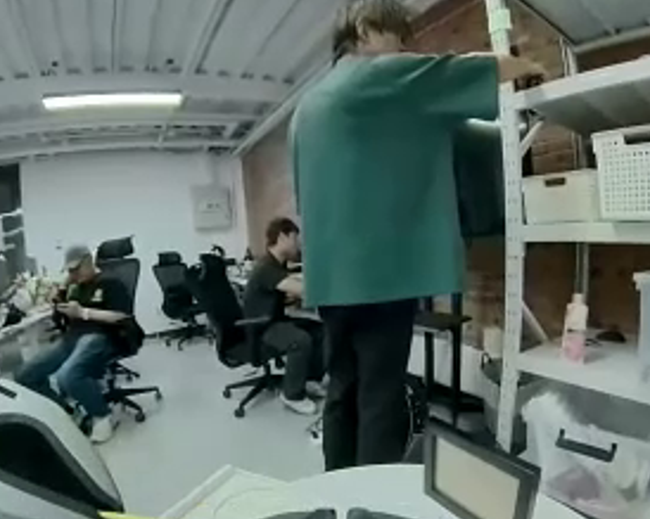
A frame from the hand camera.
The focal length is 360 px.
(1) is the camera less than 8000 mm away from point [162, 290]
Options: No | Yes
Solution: Yes
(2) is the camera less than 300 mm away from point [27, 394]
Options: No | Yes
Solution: Yes
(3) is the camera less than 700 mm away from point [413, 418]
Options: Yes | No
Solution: No
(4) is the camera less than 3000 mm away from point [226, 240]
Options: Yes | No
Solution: No
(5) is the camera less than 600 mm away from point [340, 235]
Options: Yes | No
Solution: No
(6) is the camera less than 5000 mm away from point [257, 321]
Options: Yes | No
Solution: Yes
